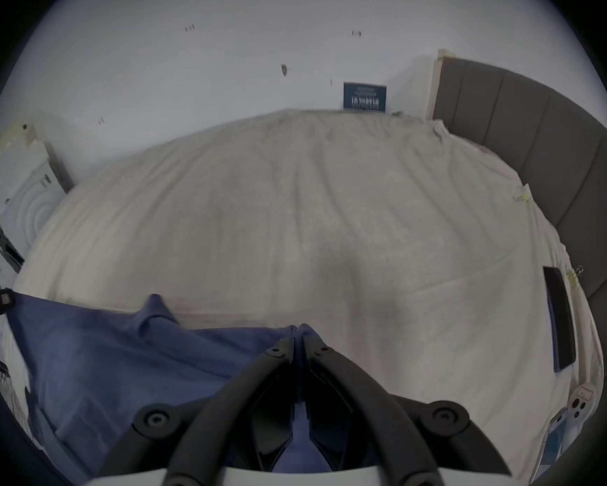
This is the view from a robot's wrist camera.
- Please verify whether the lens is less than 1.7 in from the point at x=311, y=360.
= no
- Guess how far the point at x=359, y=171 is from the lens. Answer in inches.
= 11.9
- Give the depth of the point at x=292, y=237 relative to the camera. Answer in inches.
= 8.8
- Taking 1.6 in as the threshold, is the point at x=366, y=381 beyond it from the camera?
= yes
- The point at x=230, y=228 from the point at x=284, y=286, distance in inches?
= 4.3
